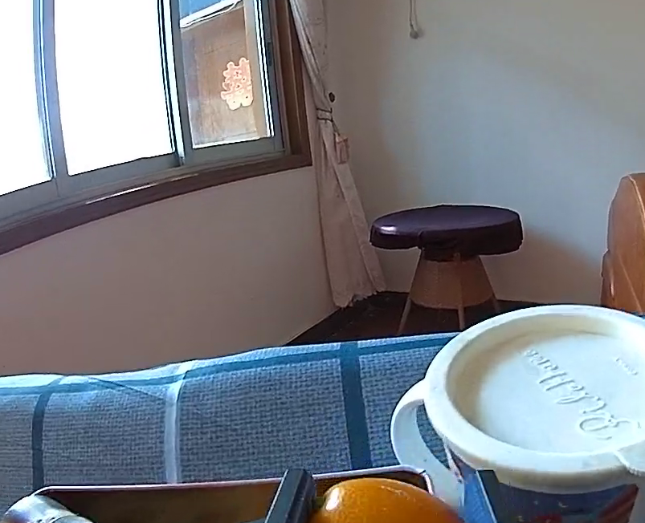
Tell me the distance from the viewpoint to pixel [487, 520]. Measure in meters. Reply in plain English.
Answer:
From the viewpoint of this photo, pixel [487, 520] is 0.088m away.
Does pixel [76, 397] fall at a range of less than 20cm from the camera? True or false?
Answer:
false
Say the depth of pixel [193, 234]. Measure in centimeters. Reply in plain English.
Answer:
Pixel [193, 234] sits 174.4cm from the camera.
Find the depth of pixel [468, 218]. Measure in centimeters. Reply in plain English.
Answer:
The estimated depth of pixel [468, 218] from the camera is 186.1cm.
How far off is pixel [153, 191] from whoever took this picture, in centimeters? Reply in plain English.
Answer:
Pixel [153, 191] sits 157.7cm from the camera.
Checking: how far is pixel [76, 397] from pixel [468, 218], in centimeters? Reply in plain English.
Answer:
Pixel [76, 397] and pixel [468, 218] sit about 175.3cm from each other.
